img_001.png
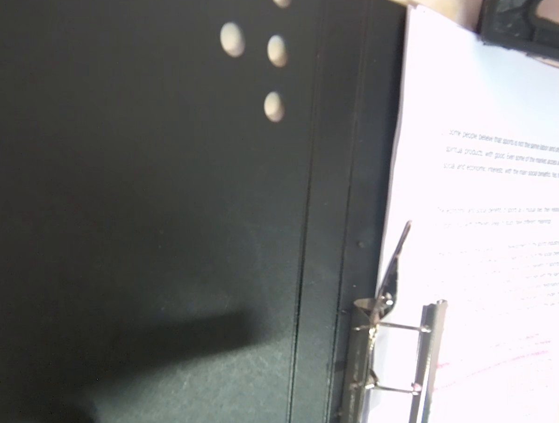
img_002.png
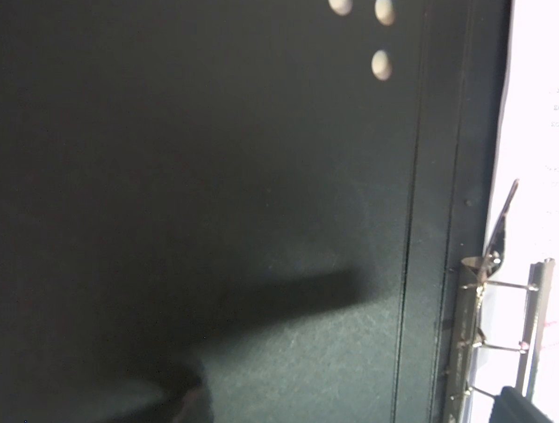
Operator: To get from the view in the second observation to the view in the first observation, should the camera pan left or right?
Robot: Right
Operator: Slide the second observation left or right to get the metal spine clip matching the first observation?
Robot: Left
